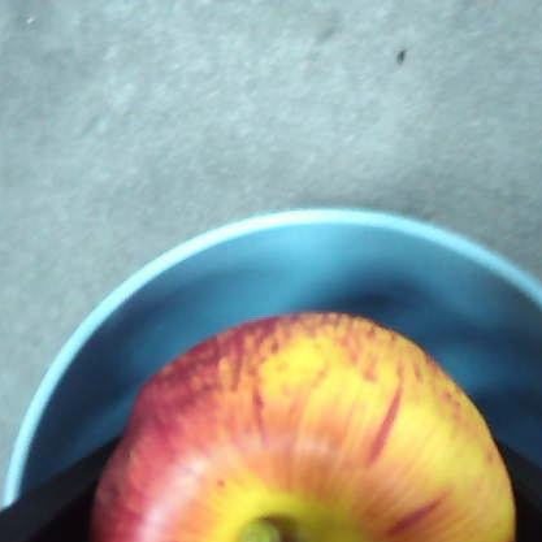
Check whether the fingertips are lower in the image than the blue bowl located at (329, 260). yes
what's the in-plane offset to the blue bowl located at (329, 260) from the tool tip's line 0.006 metres to the right; 0.035 metres up
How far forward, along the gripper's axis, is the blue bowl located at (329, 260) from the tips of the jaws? about 0.021 metres
